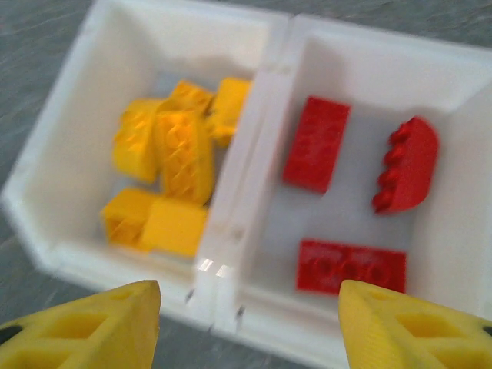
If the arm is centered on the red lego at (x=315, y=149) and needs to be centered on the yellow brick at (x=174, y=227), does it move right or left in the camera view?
left
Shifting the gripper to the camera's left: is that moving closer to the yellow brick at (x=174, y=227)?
yes
